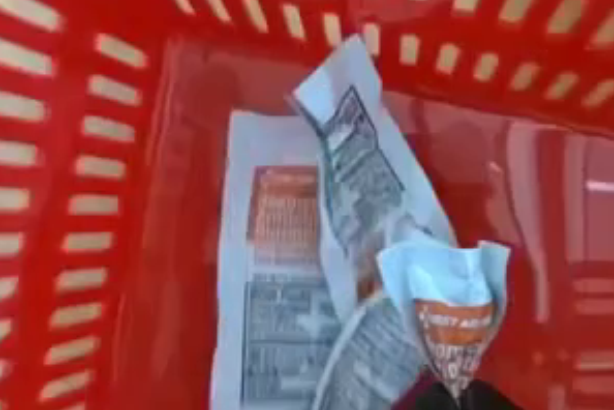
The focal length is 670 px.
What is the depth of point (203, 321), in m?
0.138
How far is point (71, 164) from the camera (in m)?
0.114
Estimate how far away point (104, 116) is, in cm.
11.9
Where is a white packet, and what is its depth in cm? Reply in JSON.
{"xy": [280, 324], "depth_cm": 13.2}
